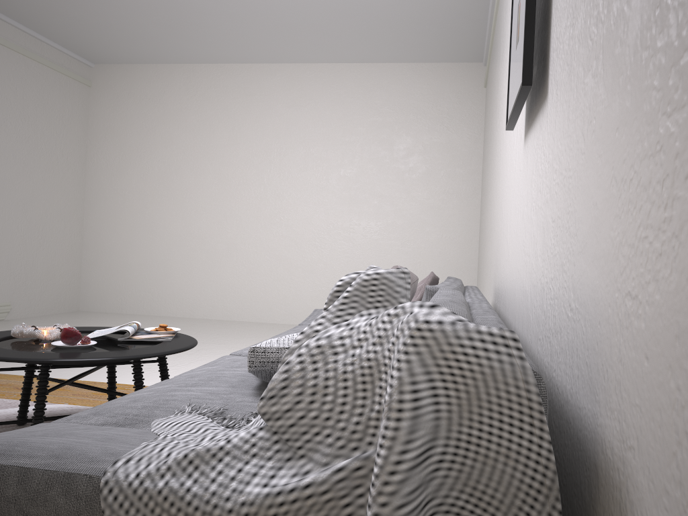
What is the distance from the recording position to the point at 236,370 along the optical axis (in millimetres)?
1972

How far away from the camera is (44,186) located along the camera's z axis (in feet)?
22.9

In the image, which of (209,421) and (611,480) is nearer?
(611,480)

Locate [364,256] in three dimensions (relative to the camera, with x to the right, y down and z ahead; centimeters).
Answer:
(-4, -3, 719)

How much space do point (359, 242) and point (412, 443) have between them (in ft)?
21.0

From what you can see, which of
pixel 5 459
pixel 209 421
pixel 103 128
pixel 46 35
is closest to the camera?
pixel 5 459

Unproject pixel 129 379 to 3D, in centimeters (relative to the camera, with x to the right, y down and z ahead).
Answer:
(-155, 78, 387)

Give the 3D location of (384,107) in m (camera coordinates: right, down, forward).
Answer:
(0.20, -1.82, 7.16)

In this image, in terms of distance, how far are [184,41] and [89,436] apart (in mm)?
6462

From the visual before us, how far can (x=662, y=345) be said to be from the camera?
2.07 feet

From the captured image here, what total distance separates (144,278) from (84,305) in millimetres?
915

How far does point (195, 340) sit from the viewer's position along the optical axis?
8.72ft

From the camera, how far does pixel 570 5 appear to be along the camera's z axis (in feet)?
4.33

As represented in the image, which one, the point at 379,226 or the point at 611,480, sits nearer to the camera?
the point at 611,480

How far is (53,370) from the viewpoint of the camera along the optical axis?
4.03 meters

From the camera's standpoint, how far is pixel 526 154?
210cm

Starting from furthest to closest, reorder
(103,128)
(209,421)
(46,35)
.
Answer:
(103,128) > (46,35) > (209,421)

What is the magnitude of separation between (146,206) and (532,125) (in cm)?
661

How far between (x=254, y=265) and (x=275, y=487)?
6656mm

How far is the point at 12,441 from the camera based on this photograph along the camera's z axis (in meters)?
1.02

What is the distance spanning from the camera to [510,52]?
217 centimetres

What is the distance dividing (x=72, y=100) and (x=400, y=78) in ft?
13.4
